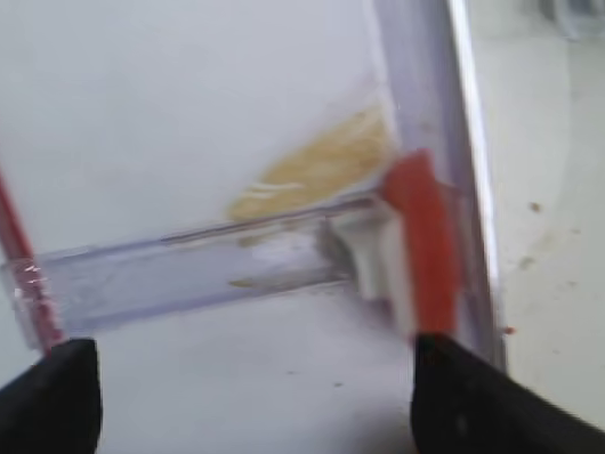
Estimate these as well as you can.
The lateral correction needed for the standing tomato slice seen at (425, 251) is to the right.
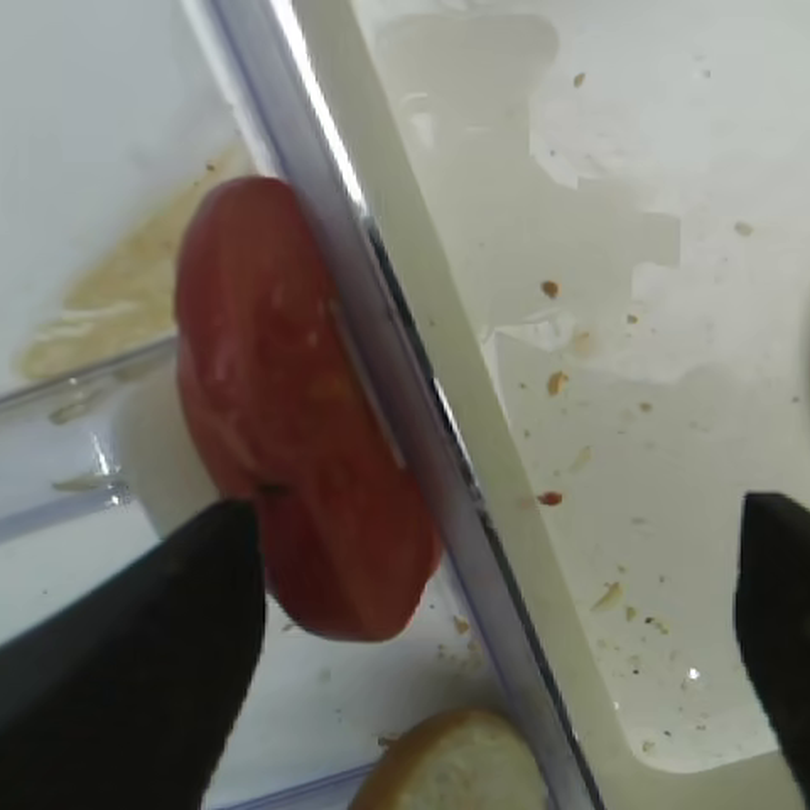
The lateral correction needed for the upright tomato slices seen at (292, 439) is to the left.
